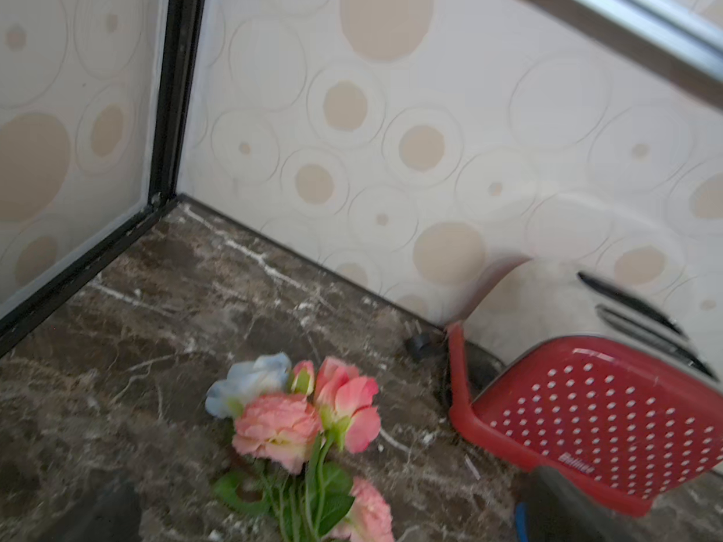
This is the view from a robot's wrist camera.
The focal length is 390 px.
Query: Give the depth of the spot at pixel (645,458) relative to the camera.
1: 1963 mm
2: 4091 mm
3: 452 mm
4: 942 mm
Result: 3
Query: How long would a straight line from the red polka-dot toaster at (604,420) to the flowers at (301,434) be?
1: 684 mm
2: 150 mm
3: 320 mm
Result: 3
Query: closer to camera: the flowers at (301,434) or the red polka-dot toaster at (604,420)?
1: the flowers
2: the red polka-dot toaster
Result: 1
